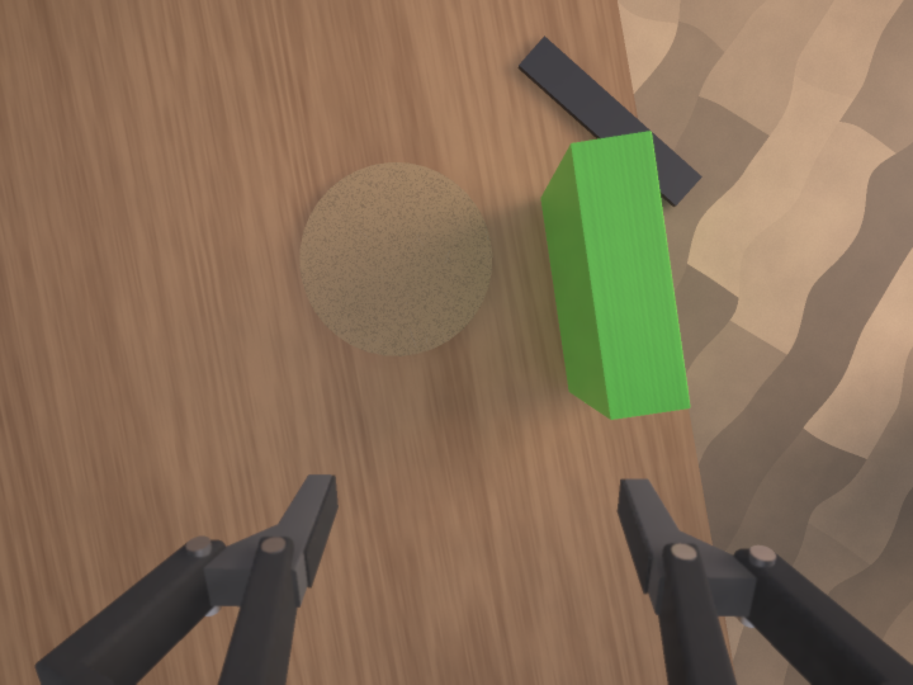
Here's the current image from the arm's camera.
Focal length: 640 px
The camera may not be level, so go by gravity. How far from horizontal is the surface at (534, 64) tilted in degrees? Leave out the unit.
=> 0
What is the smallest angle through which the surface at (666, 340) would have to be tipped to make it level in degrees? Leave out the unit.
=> 0
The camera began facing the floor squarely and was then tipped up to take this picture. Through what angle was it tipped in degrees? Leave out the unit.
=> 2
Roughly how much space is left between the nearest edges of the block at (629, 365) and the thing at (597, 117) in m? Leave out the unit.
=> 0.019
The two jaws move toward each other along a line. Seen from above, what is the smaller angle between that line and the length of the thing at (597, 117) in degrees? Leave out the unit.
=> 41
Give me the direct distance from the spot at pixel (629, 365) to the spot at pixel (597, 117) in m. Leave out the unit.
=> 0.149
